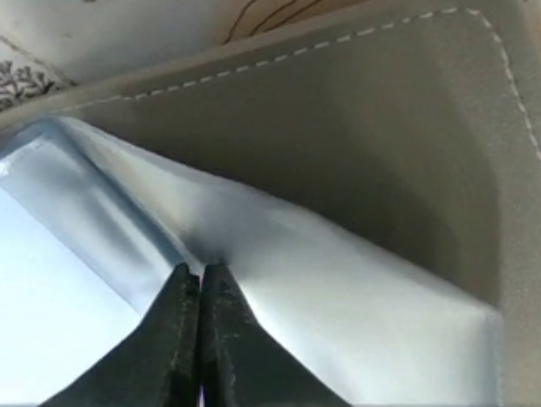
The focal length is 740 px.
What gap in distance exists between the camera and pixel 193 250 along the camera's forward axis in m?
0.139

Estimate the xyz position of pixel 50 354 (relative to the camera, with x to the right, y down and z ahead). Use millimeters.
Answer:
(-47, 32, 154)

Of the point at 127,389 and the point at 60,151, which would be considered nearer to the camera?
the point at 127,389

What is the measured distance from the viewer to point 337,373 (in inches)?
5.70

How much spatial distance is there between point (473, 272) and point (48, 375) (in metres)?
0.092

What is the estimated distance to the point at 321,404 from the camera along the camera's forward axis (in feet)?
0.269

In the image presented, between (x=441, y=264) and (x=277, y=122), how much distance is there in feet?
0.128

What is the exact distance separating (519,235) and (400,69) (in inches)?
1.45

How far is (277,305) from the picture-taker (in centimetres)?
13.8

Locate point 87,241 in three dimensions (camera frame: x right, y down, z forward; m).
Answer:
(-0.035, 0.007, 0.138)

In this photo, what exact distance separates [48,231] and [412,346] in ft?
0.228

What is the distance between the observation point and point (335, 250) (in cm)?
12.6

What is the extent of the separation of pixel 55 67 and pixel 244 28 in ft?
0.114

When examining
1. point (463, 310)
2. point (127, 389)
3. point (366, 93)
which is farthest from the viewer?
point (463, 310)

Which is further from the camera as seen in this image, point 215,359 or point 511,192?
point 511,192

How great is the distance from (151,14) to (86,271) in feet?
0.187

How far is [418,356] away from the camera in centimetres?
13.6

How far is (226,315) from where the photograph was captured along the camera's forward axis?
0.114 meters

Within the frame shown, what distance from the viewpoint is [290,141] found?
11.8 cm

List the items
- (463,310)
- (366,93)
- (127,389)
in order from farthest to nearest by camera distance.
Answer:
(463,310), (366,93), (127,389)

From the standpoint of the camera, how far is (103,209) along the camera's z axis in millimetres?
135

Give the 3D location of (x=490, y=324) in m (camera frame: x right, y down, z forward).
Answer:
(0.037, 0.020, 0.129)

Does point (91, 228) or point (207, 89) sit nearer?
point (207, 89)
